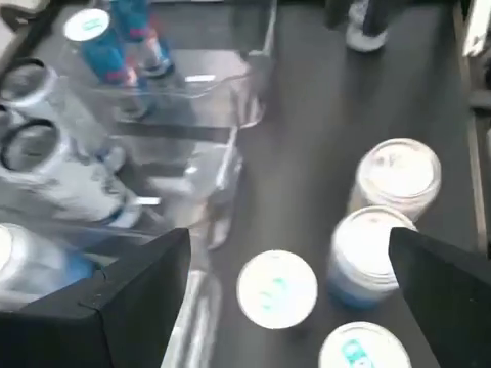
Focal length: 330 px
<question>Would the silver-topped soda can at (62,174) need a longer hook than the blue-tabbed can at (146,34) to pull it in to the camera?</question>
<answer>No.</answer>
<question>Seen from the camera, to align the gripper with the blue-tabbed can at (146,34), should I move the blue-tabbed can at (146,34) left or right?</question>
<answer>Right.</answer>
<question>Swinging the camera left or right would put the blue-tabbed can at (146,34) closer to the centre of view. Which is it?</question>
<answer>Left.</answer>
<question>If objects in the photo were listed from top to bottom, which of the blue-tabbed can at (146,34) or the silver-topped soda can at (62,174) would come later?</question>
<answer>The silver-topped soda can.</answer>
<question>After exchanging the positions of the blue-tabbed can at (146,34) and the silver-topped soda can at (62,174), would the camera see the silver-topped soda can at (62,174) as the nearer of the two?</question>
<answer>No.</answer>
